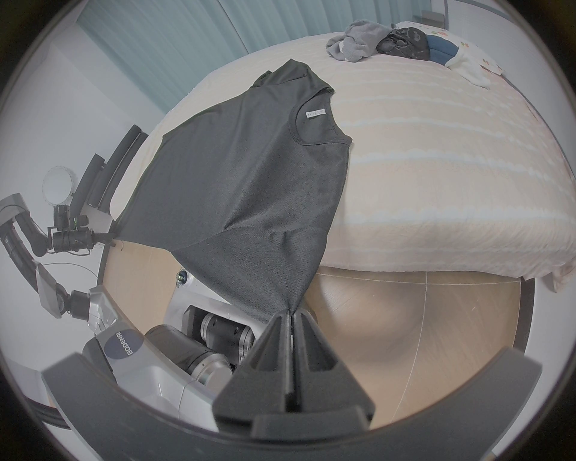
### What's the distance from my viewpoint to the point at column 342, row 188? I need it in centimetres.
Measured from the camera, the point at column 342, row 188 is 16.7 centimetres away.

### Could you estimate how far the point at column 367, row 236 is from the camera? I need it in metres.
From the viewpoint of this photo, the point at column 367, row 236 is 0.184 metres away.

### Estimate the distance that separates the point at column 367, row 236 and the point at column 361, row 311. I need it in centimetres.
The actual distance between the point at column 367, row 236 and the point at column 361, row 311 is close to 40.7 centimetres.

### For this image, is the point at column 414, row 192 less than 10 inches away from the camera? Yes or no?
Yes

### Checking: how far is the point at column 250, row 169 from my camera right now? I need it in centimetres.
Looking through the camera, the point at column 250, row 169 is about 20.8 centimetres away.

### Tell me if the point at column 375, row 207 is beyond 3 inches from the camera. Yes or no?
Yes

